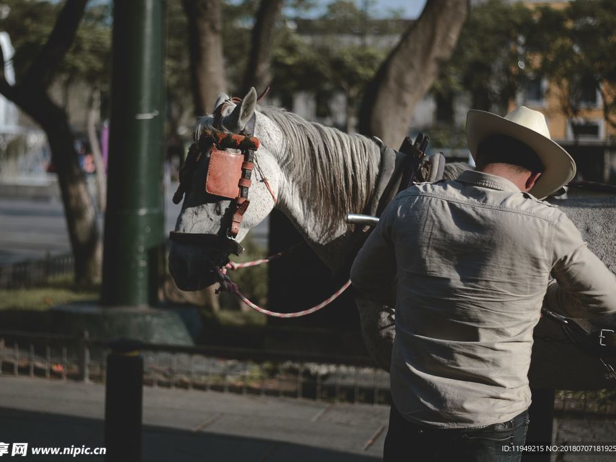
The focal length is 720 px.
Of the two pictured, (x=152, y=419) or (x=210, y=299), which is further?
(x=210, y=299)

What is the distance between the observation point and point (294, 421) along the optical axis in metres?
5.65

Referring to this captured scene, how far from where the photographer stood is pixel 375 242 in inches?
96.3

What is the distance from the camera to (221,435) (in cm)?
524

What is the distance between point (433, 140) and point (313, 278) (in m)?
27.9

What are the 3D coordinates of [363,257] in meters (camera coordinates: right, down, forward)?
(0.19, 0.09, 2.51)

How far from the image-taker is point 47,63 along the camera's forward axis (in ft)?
29.0

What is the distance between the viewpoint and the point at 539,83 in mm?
33980

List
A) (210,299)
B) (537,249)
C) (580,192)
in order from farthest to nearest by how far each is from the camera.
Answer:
(210,299) → (580,192) → (537,249)

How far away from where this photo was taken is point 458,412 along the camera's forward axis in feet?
7.38

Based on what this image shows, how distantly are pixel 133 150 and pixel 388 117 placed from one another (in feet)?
8.14

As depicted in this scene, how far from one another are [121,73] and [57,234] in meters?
13.1

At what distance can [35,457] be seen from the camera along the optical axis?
15.4 ft

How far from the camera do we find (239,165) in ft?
10.1

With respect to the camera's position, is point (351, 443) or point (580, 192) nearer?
point (580, 192)

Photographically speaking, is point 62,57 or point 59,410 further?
point 62,57

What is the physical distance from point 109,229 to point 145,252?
39cm

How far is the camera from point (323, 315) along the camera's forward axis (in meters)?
6.63

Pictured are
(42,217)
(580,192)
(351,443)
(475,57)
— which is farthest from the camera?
(475,57)

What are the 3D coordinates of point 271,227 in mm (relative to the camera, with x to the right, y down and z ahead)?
(-343, -35, 6755)

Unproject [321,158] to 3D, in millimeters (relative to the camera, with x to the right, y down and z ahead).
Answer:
(63, -330, 3291)

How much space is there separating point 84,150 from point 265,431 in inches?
1306

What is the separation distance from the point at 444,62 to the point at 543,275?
5.42 m
